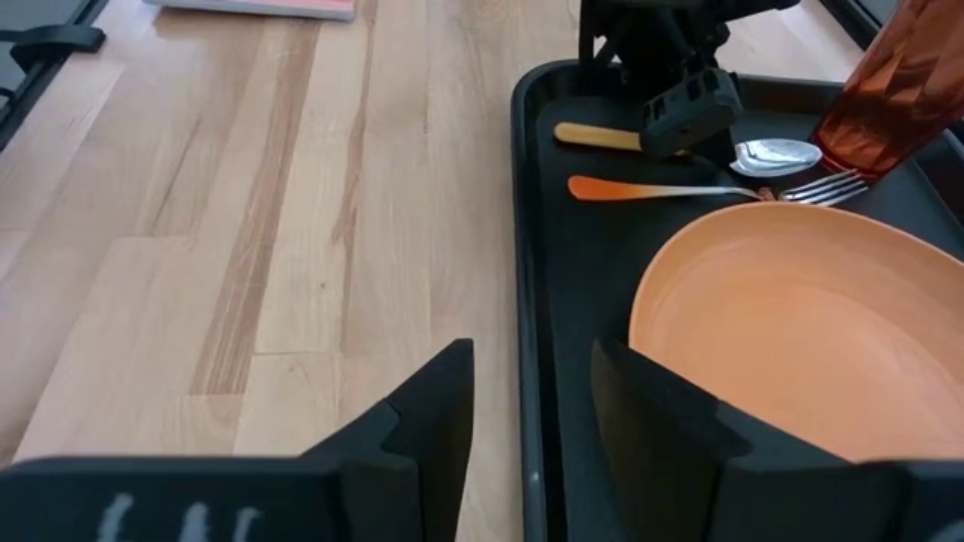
my fingertips and the fork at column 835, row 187, less than 70 centimetres apart? Answer yes or no. -> yes
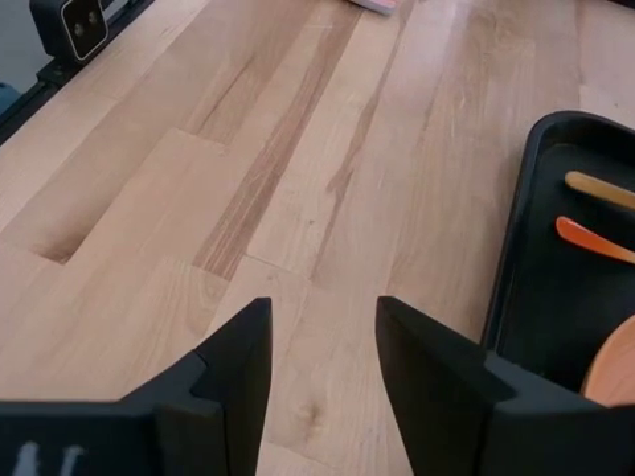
my fingertips and the tray at column 568, row 292, less than 10 centimetres apart? Answer yes or no. -> no
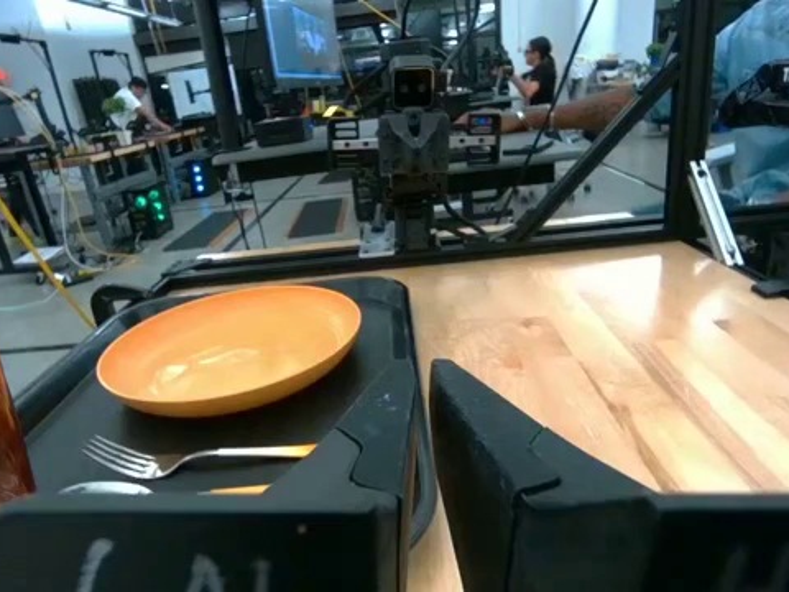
my fingertips and the fork, less than 80 centimetres apart? Answer yes or no. -> yes
